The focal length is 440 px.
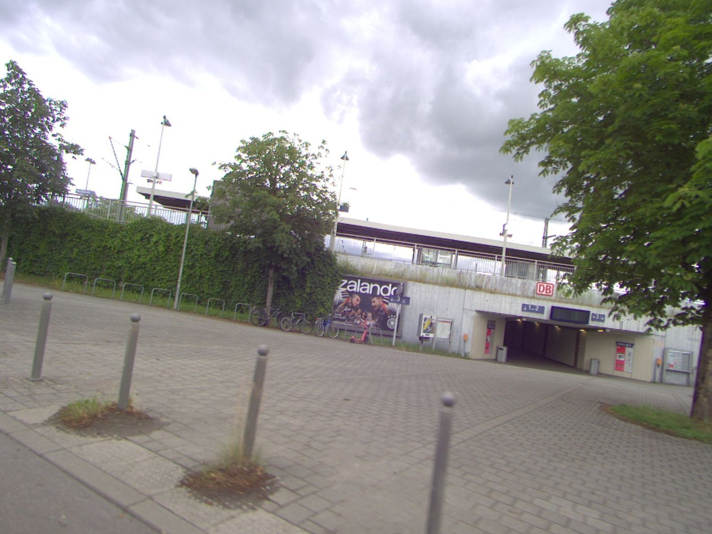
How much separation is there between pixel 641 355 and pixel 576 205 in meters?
17.2

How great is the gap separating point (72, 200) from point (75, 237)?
83.3 inches

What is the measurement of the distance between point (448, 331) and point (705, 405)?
1365 centimetres

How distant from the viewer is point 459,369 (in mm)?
14113

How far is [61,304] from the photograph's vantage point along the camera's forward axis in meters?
12.2

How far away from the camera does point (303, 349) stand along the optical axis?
1202 cm

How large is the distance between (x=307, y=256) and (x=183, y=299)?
6.60m

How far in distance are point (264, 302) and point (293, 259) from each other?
10.9 feet

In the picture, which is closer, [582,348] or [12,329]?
[12,329]

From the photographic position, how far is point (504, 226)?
2656cm

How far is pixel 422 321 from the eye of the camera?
67.2 feet

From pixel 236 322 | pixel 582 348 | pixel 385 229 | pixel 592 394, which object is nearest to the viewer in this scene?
pixel 592 394

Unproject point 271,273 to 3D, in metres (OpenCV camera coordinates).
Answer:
(-4.13, 0.29, 21.82)

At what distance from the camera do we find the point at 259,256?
23118 mm

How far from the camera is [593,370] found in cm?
2450

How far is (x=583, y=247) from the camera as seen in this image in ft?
35.6

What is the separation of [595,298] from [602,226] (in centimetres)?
1670

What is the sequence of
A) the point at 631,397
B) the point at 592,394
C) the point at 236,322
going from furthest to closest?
the point at 236,322 → the point at 631,397 → the point at 592,394

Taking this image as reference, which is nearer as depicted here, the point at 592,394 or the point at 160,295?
the point at 592,394

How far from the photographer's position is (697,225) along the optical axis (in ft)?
26.7

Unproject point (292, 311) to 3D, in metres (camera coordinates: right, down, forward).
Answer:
(-3.22, 2.21, 22.50)

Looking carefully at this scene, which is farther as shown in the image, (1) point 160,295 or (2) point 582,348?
(2) point 582,348

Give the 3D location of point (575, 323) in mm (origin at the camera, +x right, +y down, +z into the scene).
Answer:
(11908, 2955, 23141)
